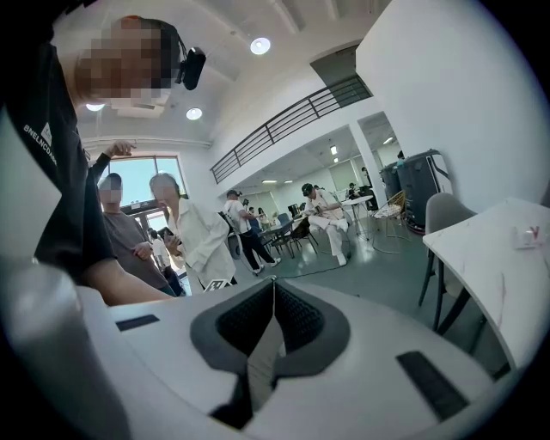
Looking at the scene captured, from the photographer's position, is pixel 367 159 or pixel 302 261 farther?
pixel 367 159

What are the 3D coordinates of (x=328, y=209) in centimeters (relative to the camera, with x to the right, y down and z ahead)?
(78.4, -11.9, 181.5)

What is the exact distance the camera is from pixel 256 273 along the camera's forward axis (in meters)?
2.35

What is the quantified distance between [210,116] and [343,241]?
604.1 cm

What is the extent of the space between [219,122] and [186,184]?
275.1cm

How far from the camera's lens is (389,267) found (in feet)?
3.55

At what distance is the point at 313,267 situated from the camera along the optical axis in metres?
1.83

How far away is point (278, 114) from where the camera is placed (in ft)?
10.47

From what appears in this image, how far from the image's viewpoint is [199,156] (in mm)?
4735

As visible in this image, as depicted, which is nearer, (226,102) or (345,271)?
(345,271)

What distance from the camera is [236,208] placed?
2.14m

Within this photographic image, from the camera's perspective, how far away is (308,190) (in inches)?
75.90

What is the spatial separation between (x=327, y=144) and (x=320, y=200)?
3.20 meters

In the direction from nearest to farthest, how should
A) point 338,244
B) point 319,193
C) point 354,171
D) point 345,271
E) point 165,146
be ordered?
1. point 345,271
2. point 338,244
3. point 319,193
4. point 165,146
5. point 354,171

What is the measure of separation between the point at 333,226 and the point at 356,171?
673.3 centimetres

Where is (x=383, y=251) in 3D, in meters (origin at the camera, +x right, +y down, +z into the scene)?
(1.431, 0.450, 1.383)

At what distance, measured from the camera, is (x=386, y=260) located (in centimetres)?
120.3
